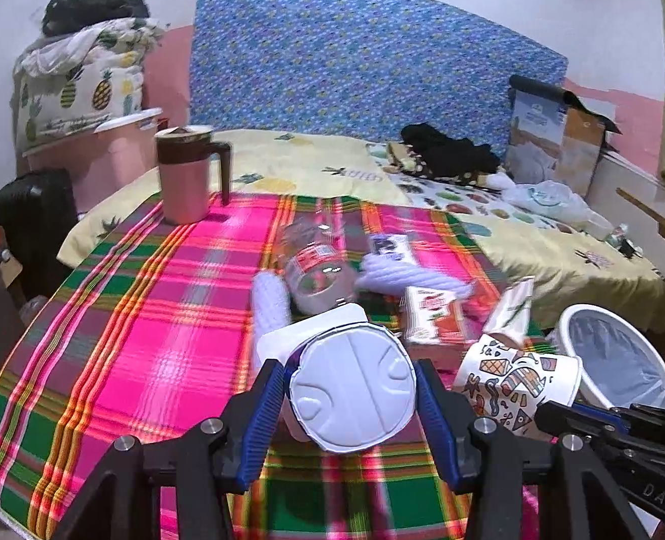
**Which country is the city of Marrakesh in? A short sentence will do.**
Marrakesh is in Morocco.

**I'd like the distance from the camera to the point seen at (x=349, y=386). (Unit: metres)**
Approx. 0.099 m

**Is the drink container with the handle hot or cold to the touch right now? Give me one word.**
Unknown

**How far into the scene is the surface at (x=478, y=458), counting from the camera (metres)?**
Approx. 0.060 m

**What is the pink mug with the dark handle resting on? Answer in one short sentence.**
The pink mug is on the plaid cloth.

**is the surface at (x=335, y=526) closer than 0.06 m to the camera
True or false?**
False

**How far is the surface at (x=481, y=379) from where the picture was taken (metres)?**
Approx. 0.166 m

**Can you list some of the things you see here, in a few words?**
Mug, clear bottle, paper cup, small boxes, bin, bed

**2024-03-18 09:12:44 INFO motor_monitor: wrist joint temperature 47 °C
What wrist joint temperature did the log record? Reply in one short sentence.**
The log recorded a wrist joint temperature of 47 °C.

